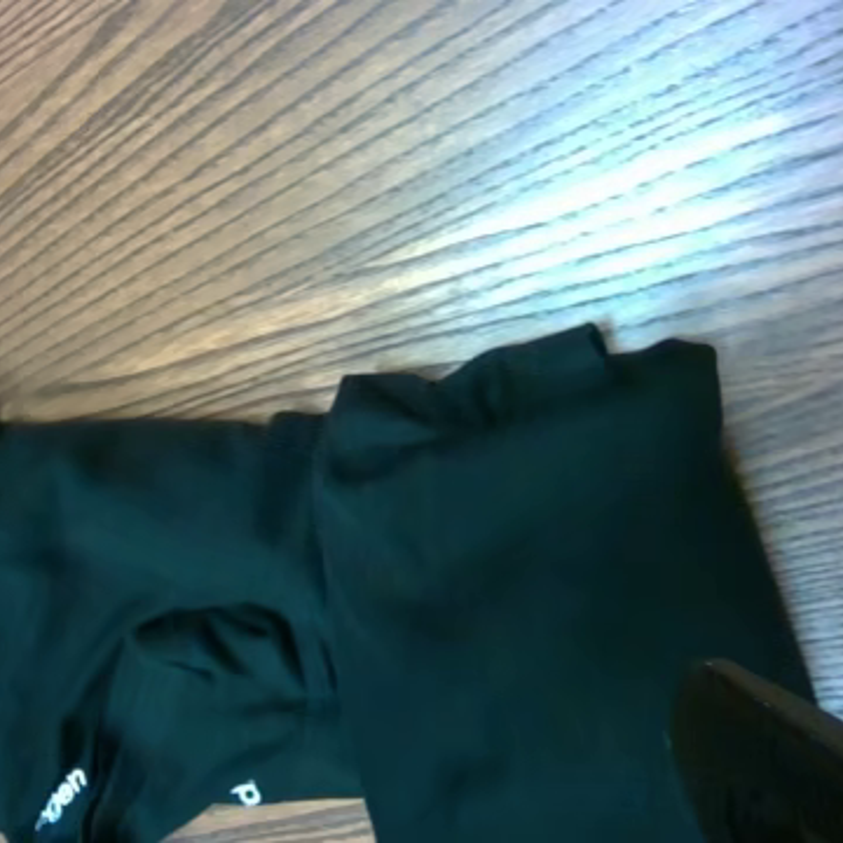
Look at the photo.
Prompt: Please report the up or down distance, in the wrist camera image, between the gripper's pointing line and the white logo near [76, 783].
Response: 17.6 cm down.

Prompt: how much do we shift the wrist sideways to center the fingers on the white logo near [76, 783]
Response: 9.3 cm left.

Prompt: Distance between end-effector fingertips and the black fabric near [382, 598]?
Response: 14.0 cm.

Prompt: How much farther forward along the gripper's pointing direction is the white logo near [76, 783] than the fingertips?
Response: 13.3 cm.

